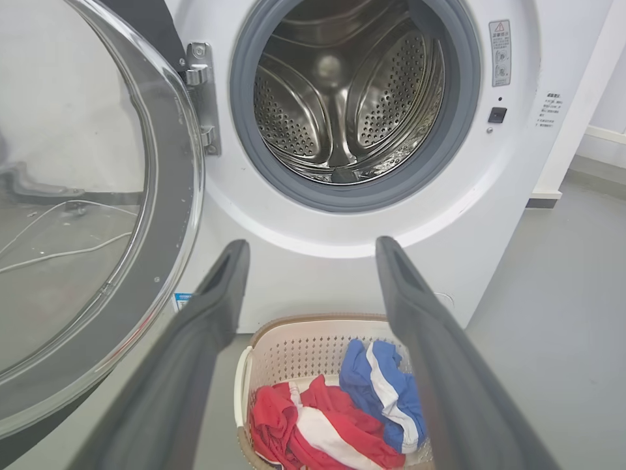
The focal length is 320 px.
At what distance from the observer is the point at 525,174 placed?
1.576 ft

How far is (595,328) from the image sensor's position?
750 mm

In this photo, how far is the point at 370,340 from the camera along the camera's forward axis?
1.923 ft

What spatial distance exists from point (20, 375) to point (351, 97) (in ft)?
2.556

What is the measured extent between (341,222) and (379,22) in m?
0.474

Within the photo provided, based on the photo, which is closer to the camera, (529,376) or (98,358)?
(98,358)

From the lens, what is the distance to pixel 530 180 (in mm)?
487

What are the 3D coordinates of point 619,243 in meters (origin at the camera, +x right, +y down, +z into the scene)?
(1.070, 0.030, 1.048)

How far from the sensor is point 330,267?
0.573m

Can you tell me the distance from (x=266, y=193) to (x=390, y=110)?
49.2 cm

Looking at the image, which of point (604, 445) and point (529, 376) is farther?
point (529, 376)

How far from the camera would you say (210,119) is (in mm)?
434

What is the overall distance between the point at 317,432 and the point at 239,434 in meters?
0.102

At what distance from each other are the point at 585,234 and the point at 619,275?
22.7 cm

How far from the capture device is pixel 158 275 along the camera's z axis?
0.342 meters

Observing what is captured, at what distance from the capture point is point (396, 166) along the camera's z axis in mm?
522

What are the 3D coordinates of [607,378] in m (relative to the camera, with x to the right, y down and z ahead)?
(0.627, 0.308, 0.643)

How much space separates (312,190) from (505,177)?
30.2cm

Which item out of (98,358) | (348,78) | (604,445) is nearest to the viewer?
(98,358)

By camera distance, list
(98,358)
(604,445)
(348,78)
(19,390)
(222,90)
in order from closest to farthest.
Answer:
(19,390)
(98,358)
(222,90)
(604,445)
(348,78)

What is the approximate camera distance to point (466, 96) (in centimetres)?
42.9

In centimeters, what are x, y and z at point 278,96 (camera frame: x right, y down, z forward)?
(-8.6, -33.2, 76.7)

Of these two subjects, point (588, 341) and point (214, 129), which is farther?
point (588, 341)
